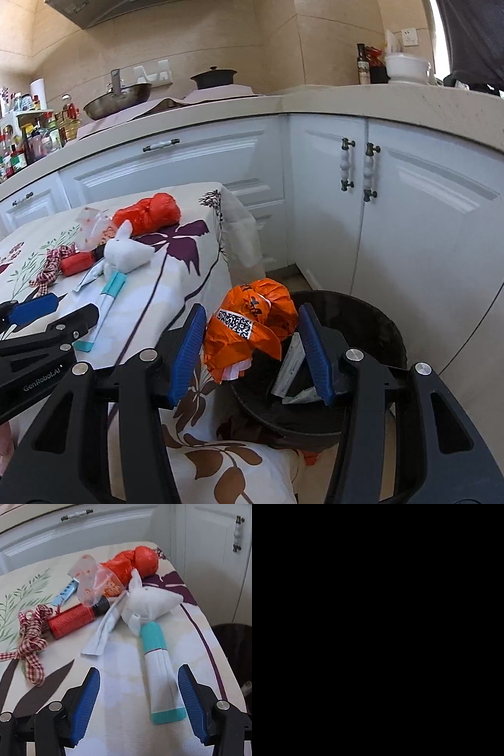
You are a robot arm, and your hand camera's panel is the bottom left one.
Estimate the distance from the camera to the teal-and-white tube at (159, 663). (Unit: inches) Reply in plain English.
The teal-and-white tube at (159, 663) has a depth from the camera of 5.3 inches.
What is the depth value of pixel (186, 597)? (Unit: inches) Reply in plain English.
The camera sees pixel (186, 597) at a depth of 8.0 inches.
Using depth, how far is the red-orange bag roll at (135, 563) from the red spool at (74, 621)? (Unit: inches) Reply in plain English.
Straight-line distance, the red-orange bag roll at (135, 563) to the red spool at (74, 621): 4.4 inches.
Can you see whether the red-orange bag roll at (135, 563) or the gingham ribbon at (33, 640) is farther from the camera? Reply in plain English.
In terms of distance to the camera, between the red-orange bag roll at (135, 563) and the gingham ribbon at (33, 640) the larger belongs to the red-orange bag roll.
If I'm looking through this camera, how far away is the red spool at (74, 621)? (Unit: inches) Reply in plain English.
Judging by eye, the red spool at (74, 621) is 7.0 inches from the camera.
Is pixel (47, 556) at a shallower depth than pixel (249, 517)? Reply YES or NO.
NO
